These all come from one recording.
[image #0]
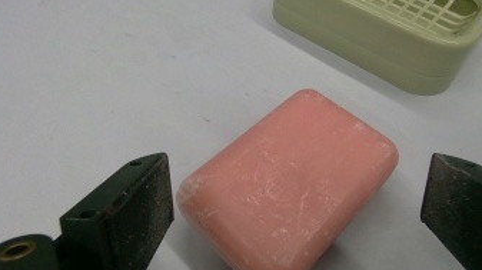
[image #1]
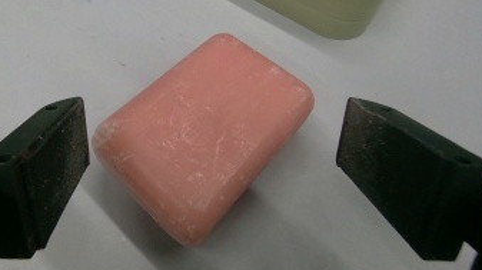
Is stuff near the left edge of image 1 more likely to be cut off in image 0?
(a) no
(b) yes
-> a
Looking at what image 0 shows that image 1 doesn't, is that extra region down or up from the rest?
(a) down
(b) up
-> b
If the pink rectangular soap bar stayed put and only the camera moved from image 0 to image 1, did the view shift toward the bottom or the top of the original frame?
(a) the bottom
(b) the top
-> a
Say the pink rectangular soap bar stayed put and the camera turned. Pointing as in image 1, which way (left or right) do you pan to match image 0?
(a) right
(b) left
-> b
